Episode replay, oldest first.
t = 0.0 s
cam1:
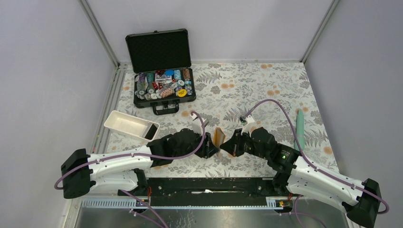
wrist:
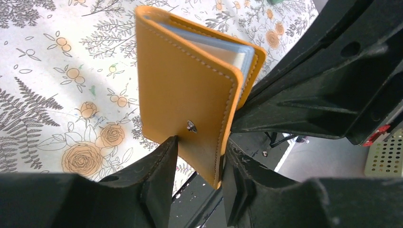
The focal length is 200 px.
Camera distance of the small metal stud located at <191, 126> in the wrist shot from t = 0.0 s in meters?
0.127 metres.
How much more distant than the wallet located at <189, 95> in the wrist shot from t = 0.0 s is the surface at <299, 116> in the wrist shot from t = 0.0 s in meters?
0.026 metres.
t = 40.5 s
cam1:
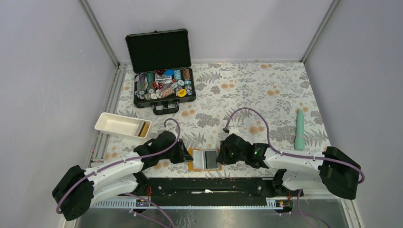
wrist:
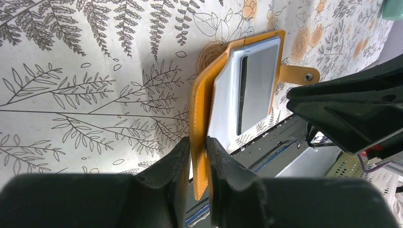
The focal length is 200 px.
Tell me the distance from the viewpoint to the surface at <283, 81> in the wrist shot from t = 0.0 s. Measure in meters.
0.121 metres.
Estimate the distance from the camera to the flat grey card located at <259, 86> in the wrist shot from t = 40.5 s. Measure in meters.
0.204 metres.
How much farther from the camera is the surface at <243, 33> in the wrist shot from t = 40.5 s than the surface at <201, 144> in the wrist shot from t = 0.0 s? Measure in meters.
0.049 metres.
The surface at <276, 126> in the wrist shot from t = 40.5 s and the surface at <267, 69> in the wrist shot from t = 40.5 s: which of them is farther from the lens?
The surface at <276, 126> in the wrist shot from t = 40.5 s.
